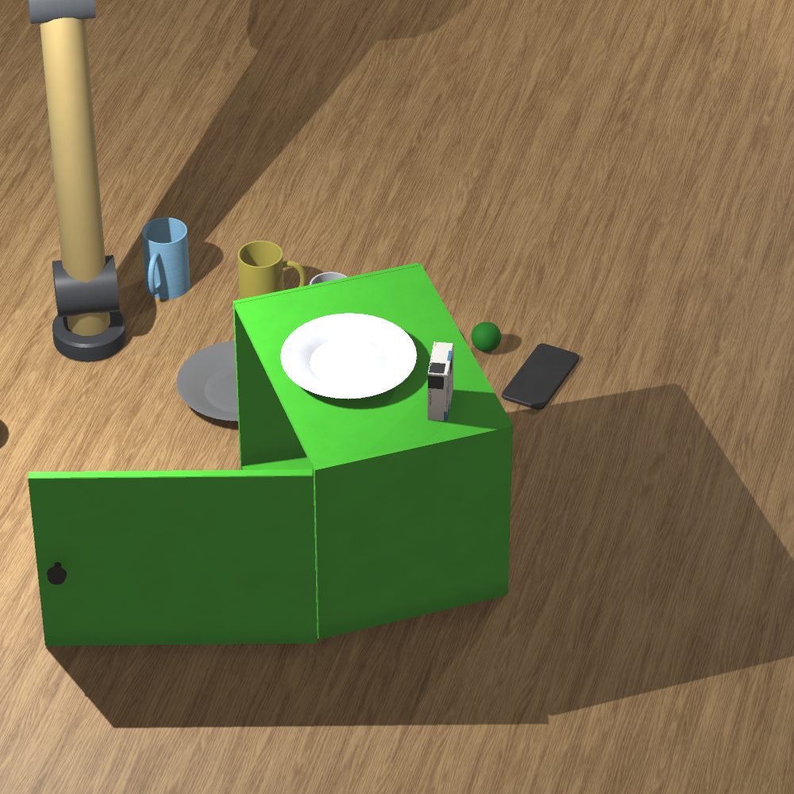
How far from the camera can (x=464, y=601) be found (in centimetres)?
442.5

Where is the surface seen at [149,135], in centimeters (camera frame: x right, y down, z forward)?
(-42.8, -45.3, 533.8)

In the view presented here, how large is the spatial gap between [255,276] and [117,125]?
2.006 feet

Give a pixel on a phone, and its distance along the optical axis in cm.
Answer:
(540, 376), 481.5 cm

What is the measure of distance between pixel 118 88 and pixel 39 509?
4.705 feet

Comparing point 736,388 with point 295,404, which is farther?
point 736,388

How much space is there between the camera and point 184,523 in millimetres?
4217

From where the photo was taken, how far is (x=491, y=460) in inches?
168.12

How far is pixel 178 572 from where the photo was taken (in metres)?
4.275

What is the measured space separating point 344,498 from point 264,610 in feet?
0.725

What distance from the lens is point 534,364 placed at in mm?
4838

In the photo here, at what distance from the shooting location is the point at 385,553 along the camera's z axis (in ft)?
14.149

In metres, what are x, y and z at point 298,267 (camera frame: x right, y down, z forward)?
(-0.156, -0.206, 4.910)

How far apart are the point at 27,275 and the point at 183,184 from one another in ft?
1.148

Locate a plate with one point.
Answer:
(348, 356)

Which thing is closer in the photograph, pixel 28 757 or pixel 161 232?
pixel 28 757

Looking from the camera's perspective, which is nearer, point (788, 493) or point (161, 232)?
point (788, 493)

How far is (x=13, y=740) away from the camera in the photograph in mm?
4224

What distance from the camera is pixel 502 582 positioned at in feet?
14.523
